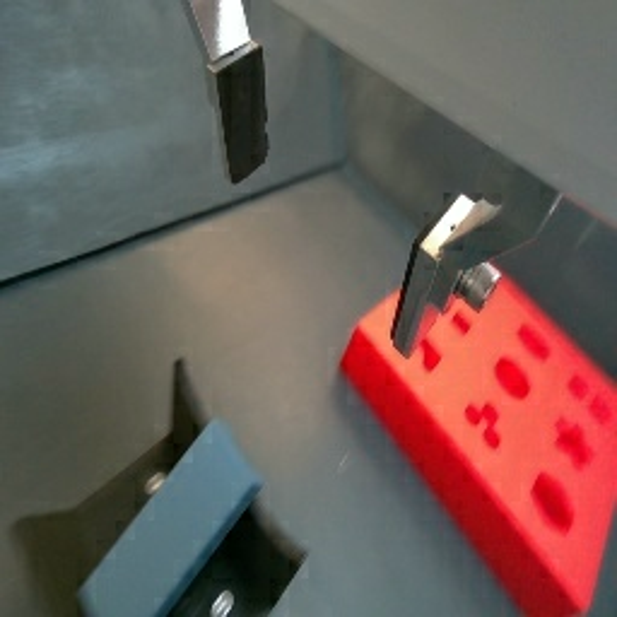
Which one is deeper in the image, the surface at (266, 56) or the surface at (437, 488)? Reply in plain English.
Looks like the surface at (266, 56).
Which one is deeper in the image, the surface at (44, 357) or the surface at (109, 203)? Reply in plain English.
Looks like the surface at (109, 203).
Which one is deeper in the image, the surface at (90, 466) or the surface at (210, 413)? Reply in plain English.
Looks like the surface at (210, 413).
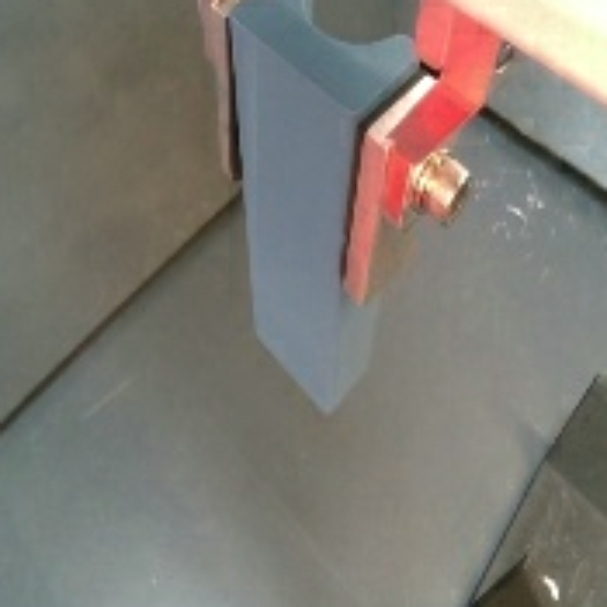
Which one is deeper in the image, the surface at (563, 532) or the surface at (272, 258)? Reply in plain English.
Looks like the surface at (563, 532).
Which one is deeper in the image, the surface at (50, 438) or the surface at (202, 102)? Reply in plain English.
Looks like the surface at (202, 102).
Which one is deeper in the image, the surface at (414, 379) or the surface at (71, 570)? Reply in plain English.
Looks like the surface at (414, 379).
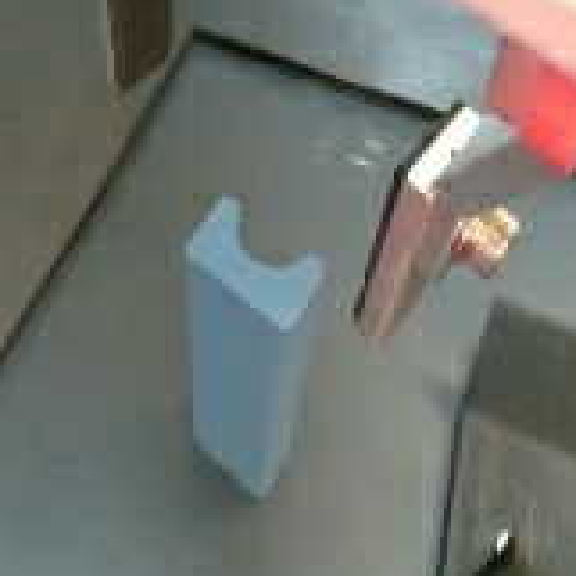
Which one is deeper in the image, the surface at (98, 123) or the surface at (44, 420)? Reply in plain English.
Looks like the surface at (98, 123).
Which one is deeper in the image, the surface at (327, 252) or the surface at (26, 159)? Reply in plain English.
Looks like the surface at (327, 252).
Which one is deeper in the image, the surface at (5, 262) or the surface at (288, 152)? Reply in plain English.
Looks like the surface at (288, 152).
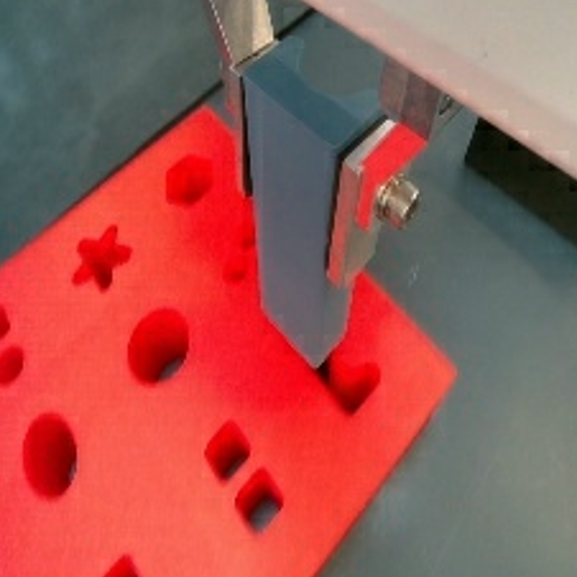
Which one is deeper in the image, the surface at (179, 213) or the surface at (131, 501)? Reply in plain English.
Looks like the surface at (179, 213).
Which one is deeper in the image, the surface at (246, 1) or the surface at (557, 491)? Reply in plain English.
Looks like the surface at (557, 491).
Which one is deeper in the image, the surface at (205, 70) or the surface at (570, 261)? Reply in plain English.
Looks like the surface at (205, 70).
